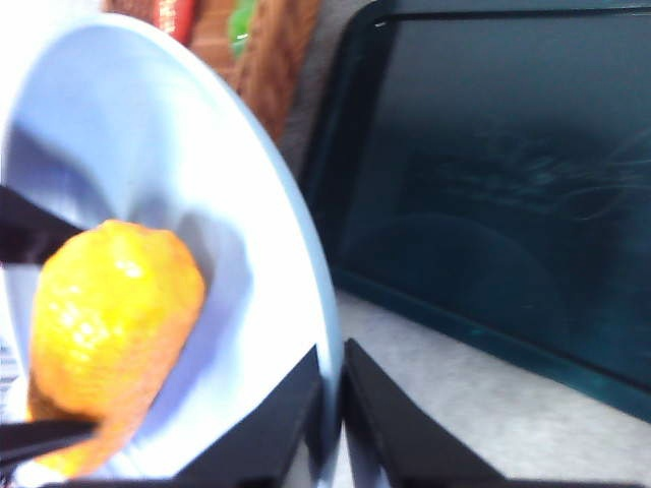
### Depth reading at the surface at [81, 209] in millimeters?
About 189 mm.

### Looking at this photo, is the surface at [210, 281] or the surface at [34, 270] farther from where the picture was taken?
The surface at [34, 270].

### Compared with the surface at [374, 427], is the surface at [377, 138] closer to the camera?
No.

